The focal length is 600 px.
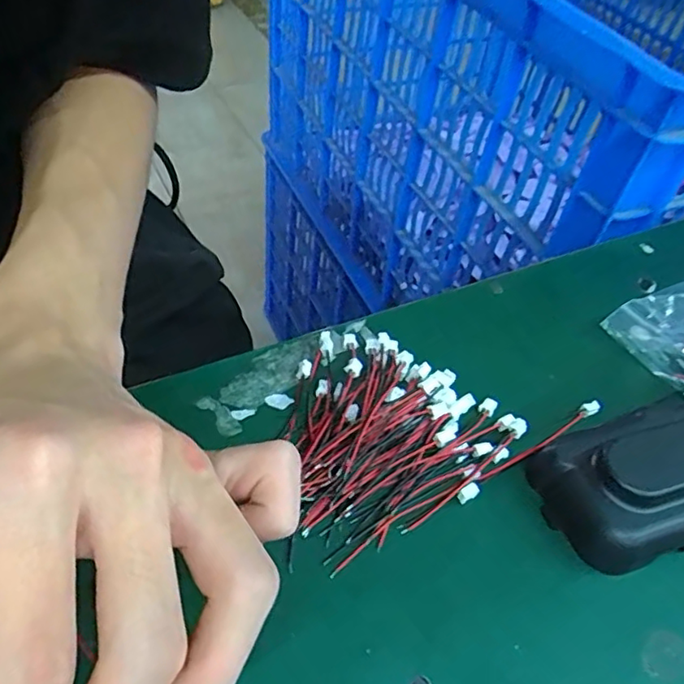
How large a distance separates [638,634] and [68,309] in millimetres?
226

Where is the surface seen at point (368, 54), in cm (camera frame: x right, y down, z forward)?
(2.7, -29.3, 60.7)

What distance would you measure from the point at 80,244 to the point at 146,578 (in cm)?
15.3

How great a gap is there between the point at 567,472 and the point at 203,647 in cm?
14.3

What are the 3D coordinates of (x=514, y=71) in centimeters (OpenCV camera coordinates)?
(12.5, -19.6, 43.1)

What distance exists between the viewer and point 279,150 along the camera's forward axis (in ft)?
2.99

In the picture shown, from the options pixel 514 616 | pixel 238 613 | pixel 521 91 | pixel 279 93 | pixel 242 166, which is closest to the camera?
pixel 238 613

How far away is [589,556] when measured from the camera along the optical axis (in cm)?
21.2

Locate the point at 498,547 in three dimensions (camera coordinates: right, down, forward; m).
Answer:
(0.056, 0.074, 0.214)

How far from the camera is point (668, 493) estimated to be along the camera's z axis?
204 mm

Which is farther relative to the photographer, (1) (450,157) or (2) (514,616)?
(1) (450,157)

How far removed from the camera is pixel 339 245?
815mm

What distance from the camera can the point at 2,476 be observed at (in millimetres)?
129

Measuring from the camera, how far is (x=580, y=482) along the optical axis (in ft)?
0.72

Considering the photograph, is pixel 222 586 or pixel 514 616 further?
pixel 514 616

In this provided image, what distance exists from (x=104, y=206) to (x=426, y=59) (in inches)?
14.32

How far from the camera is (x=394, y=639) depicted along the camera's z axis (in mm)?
191

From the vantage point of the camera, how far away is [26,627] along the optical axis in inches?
4.90

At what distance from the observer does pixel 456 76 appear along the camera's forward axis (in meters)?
0.50

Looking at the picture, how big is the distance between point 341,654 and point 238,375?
0.383ft

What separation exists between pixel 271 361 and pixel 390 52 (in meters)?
0.42

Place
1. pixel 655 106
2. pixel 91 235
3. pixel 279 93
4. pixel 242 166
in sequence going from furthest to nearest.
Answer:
pixel 242 166 → pixel 279 93 → pixel 655 106 → pixel 91 235
